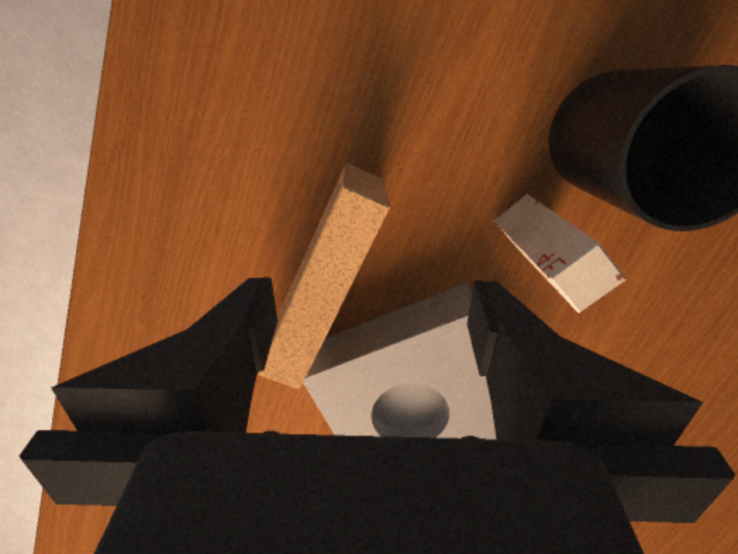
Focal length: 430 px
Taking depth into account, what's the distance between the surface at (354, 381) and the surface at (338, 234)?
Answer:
approximately 4 inches
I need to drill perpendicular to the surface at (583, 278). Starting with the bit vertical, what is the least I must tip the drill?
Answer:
approximately 0 degrees
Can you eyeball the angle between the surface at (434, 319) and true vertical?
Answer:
approximately 1 degree
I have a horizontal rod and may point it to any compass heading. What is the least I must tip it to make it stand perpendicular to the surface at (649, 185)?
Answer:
approximately 0 degrees
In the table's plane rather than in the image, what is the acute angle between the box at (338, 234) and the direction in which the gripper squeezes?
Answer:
approximately 66 degrees
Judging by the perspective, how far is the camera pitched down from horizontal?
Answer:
approximately 65 degrees
